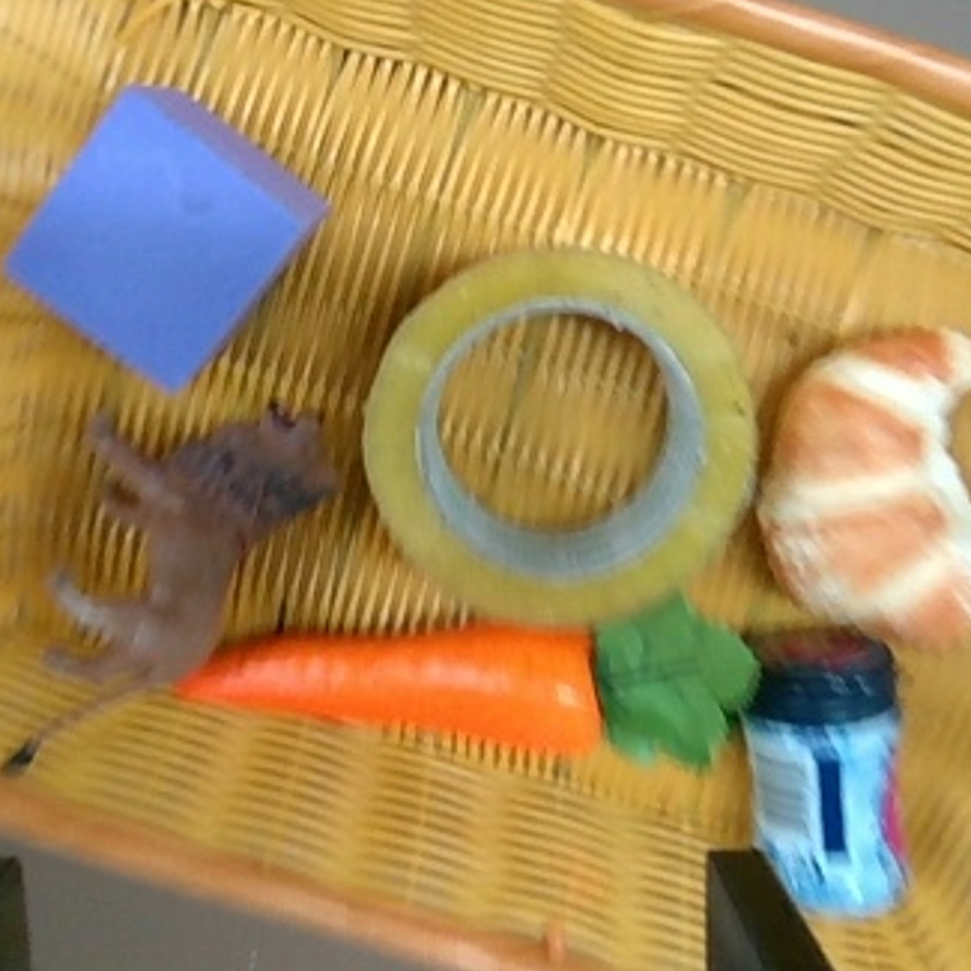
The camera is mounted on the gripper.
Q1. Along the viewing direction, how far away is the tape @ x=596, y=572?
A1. 13.6 inches

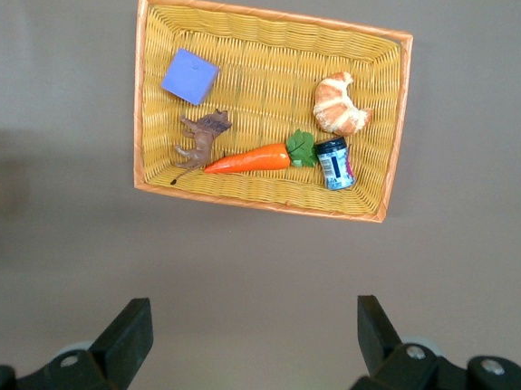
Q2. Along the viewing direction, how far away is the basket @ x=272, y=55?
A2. 22.0 inches

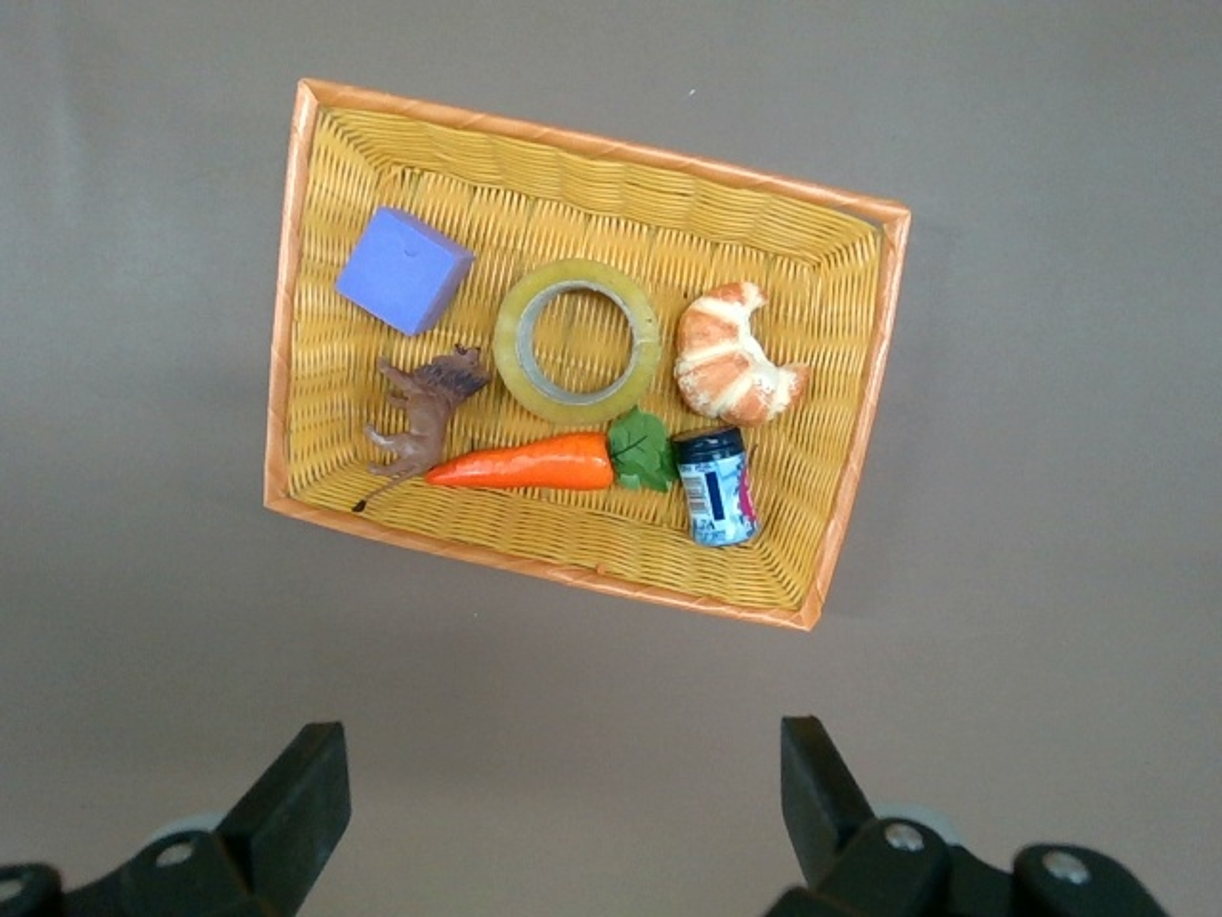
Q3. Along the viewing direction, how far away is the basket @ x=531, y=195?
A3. 20.4 inches

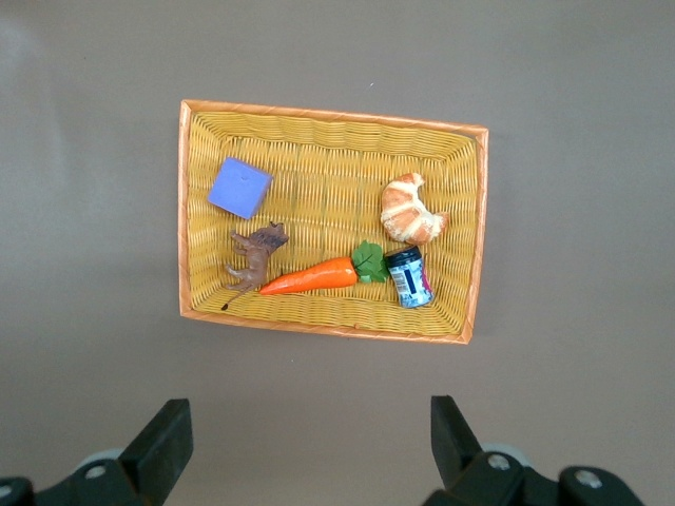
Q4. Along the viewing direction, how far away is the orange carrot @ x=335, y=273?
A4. 22.2 inches

